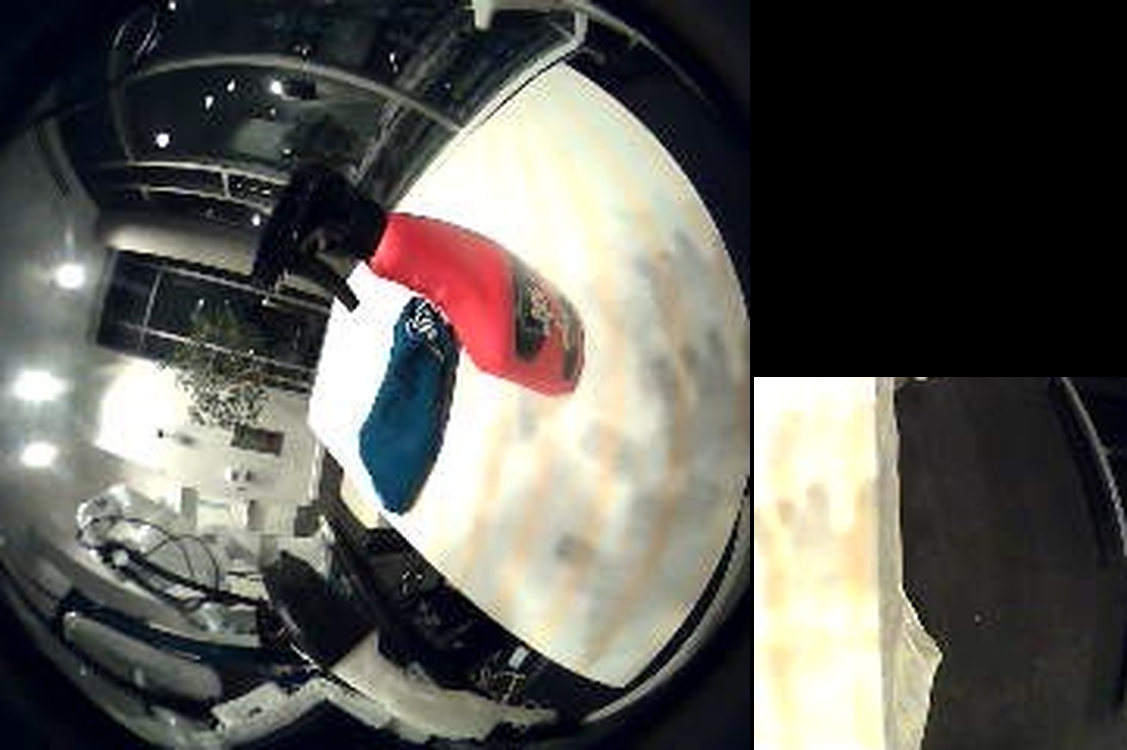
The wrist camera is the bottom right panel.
The dark floor at [1037, 551] vs the white table at [794, 611]: is the first one farther from the camera? Answer in JSON.
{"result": true}

Pixel [943, 533] or pixel [828, 454], farther from camera? Answer in JSON.
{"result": "pixel [943, 533]"}

Which is nearer to the camera, would you say: pixel [982, 706] or pixel [803, 717]? Answer in JSON.
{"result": "pixel [803, 717]"}

Along the optical axis, what's the offset from pixel [813, 536] to pixel [1077, 633] (centimetres)? No need to be exact. Answer in JSON.
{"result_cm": 76}

